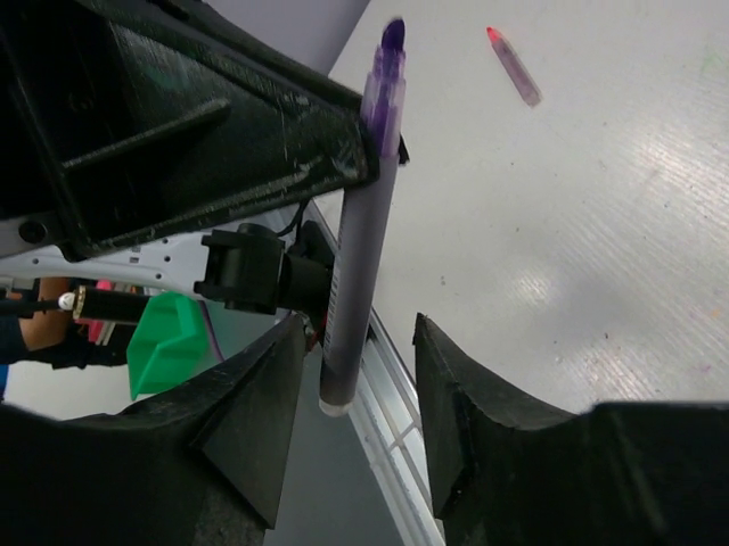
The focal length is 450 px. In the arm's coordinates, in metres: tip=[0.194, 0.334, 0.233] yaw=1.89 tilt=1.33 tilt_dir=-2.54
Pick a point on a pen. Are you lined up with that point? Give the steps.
Pen: pixel (359, 228)
Going straight down, the gripper lands at: (624, 372)
Offset right in the picture ~ 0.040 m (as if seen from straight overhead; perspective puts the point's pixel left of the landing spot)
Offset up in the picture ~ 0.013 m
Picture right, in the arm's axes = (cos(yaw), sin(yaw)) = (cos(1.89), sin(1.89)) = (-0.314, 0.949)
Picture up, in the arm's axes = (-sin(yaw), cos(yaw)) = (-0.949, -0.314)
Move = offset right * picture right + offset up * picture up = 0.040 * (-0.314, 0.949) + 0.013 * (-0.949, -0.314) = (-0.025, 0.034) m
Goal = tip + move = (0.194, 0.334) + (-0.025, 0.034) = (0.169, 0.368) m
Distance to move = sqrt((-0.025)**2 + 0.034**2) = 0.042 m
Lined up (within 0.02 m)? 0.042 >= 0.02, so no
